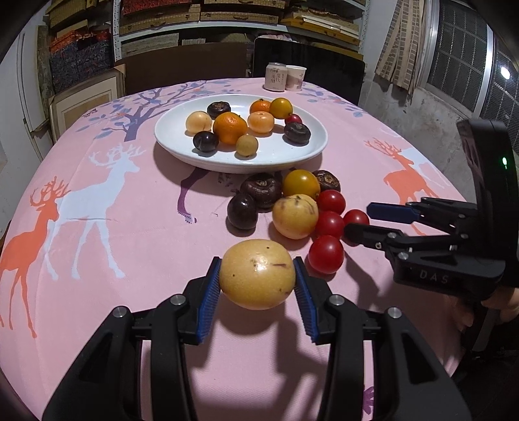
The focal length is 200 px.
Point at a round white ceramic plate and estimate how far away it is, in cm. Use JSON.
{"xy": [276, 154], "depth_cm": 26.0}
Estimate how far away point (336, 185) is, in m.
0.209
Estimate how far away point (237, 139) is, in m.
0.234
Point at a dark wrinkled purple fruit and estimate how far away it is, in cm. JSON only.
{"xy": [296, 132], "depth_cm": 26.9}
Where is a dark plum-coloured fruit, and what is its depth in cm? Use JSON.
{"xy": [204, 141], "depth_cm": 22.9}
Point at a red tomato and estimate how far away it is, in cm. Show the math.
Position in the image: (327, 252)
Opposite edges: (320, 272), (333, 236)
Size in the image = √((333 - 320)² + (272 - 236)²) = 38 px
Actual size ≈ 3.0 cm
Depth = focal length · actual size / size in the image = 200 · 3.0 / 38 = 15.8 cm
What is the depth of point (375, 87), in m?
1.264
